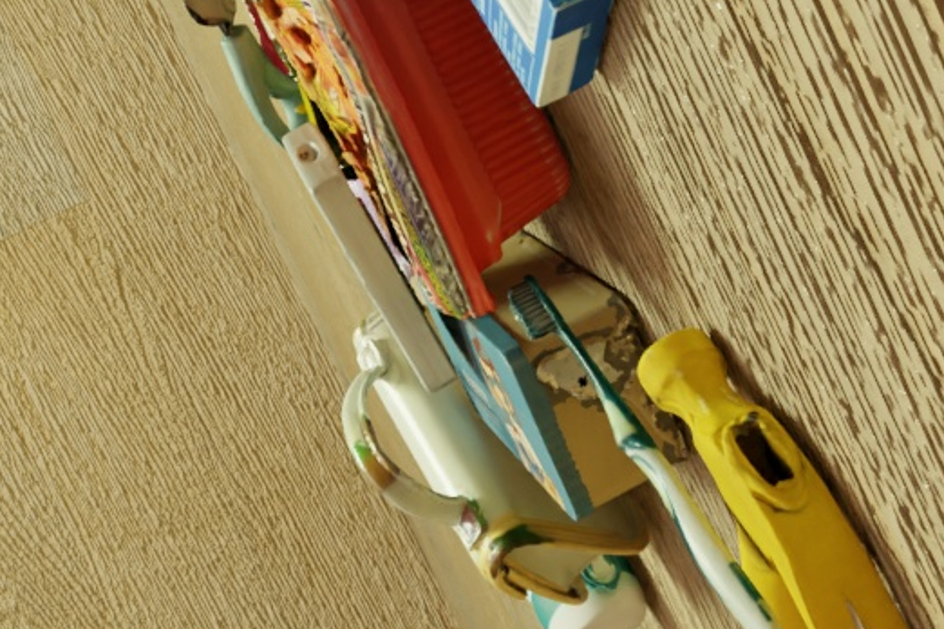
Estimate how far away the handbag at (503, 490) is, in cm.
85.7
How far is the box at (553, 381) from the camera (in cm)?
77.1
